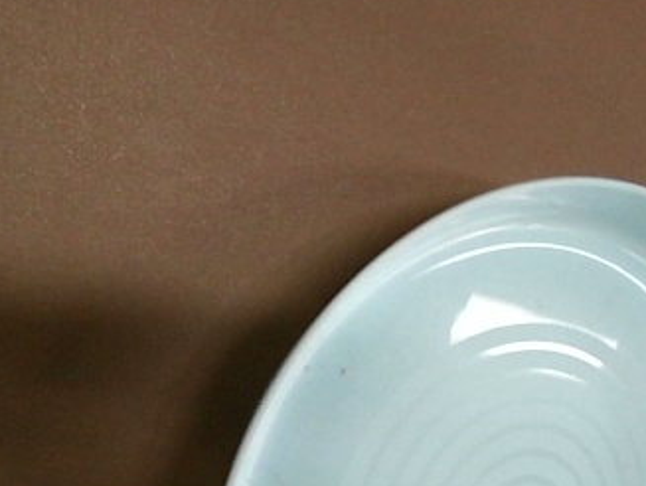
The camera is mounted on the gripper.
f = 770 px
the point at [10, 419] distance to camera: 0.16 meters
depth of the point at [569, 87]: 0.21 meters
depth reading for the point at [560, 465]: 0.20 meters
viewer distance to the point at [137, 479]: 0.17 meters
